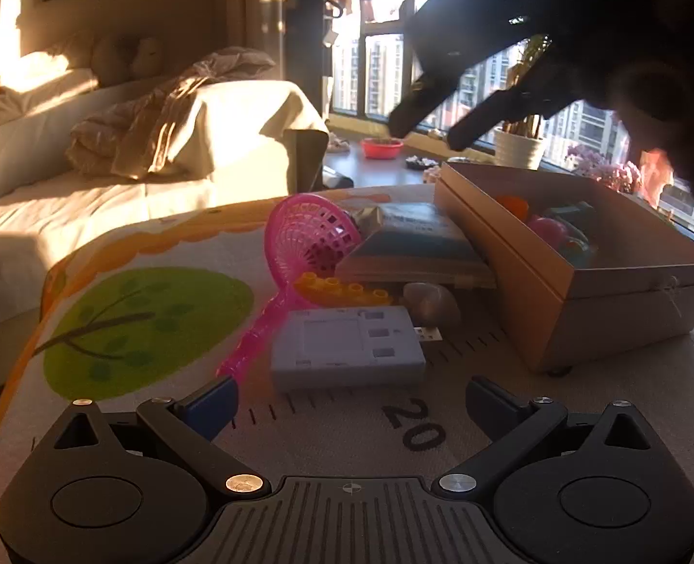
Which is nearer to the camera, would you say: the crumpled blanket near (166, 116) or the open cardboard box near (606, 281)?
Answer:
The open cardboard box.
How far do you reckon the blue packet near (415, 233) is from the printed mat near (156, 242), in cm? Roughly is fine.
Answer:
24 cm.
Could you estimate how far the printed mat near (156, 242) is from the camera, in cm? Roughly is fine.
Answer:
31 cm.
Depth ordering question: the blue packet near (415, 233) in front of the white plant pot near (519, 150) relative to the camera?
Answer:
Yes.
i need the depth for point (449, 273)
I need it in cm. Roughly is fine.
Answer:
22 cm.
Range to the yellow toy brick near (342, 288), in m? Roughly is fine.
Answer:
0.23 m.
